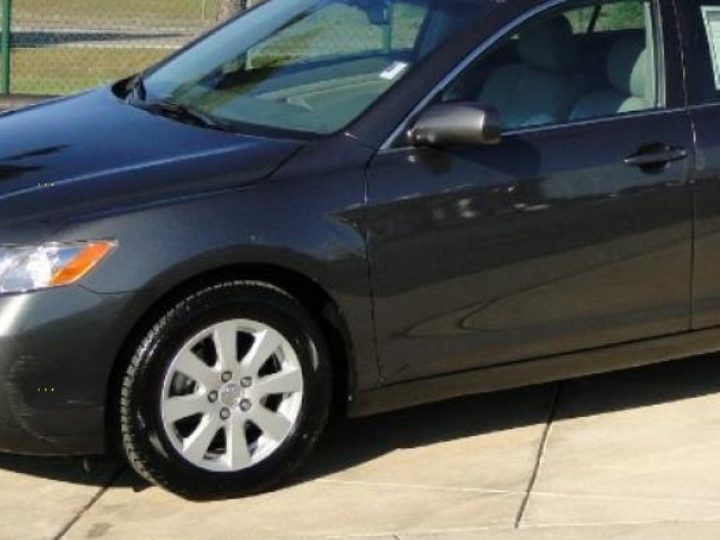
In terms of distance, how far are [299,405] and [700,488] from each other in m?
1.31

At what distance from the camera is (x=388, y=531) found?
17.8 ft

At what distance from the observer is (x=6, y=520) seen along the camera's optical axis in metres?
5.54

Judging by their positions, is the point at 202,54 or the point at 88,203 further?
the point at 202,54

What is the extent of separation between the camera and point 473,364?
19.6 ft

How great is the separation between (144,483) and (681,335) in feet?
6.32

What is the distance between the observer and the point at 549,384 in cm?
697

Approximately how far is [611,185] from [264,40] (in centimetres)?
148

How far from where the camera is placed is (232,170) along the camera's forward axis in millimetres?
5644

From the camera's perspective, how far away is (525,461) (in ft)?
19.9

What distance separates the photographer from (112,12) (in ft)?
62.7

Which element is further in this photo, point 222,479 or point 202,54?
point 202,54

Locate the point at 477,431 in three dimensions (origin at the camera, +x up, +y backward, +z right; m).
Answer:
(-0.57, -6.41, 0.41)

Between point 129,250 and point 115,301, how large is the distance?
0.51 ft

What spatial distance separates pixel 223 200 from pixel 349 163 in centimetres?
45

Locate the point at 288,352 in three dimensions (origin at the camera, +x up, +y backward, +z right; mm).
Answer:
(-252, -5615, -217)

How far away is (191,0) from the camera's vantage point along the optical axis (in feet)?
60.2

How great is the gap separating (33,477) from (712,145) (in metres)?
2.54

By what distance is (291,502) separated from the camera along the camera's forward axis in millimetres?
5687

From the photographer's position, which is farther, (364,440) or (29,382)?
(364,440)

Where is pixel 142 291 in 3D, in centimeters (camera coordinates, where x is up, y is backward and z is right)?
(-6, -537, -63)
